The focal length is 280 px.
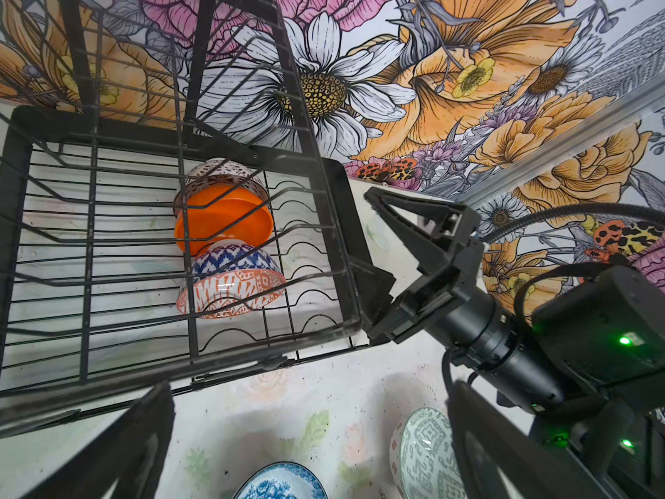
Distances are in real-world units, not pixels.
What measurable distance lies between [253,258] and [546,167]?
28.36 inches

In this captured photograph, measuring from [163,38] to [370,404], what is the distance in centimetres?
52.0

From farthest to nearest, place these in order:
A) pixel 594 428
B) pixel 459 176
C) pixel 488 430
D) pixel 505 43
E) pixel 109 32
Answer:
pixel 459 176, pixel 505 43, pixel 109 32, pixel 594 428, pixel 488 430

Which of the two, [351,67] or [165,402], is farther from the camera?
[351,67]

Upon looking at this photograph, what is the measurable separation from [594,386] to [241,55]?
17.47 inches

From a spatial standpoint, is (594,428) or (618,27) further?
(618,27)

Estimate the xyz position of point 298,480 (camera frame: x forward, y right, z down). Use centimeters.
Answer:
(30.5, -3.8, 23.0)

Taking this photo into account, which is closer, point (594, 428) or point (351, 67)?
point (594, 428)

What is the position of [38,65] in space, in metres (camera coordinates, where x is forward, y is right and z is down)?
(0.297, -0.346, -0.201)

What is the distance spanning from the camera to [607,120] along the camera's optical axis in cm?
58.8

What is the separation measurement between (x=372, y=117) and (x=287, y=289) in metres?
0.305

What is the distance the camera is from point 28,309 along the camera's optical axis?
0.251m

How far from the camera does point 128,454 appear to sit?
0.069 m

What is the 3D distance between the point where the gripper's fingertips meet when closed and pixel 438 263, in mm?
141

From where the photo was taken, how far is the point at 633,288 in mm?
183

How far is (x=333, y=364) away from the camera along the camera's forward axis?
415 mm

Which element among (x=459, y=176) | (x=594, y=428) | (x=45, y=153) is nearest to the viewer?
(x=594, y=428)

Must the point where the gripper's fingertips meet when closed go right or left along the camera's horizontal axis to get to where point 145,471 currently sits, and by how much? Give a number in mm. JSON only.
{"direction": "left", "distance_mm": 46}

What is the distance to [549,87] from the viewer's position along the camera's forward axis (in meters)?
0.504

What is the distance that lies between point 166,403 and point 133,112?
43.2cm

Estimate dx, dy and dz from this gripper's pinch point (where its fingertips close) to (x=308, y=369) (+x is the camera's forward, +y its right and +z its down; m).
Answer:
(0.297, -0.028, 0.106)

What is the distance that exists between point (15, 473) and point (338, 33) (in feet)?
1.703

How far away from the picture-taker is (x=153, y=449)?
80 millimetres

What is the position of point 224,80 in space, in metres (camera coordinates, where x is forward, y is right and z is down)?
(0.363, -0.147, -0.214)

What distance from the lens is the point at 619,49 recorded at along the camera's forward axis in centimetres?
46.2

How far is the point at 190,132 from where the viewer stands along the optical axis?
1.097ft

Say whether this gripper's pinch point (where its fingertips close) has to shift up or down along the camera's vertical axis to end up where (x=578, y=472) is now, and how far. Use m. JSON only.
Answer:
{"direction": "down", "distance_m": 0.079}
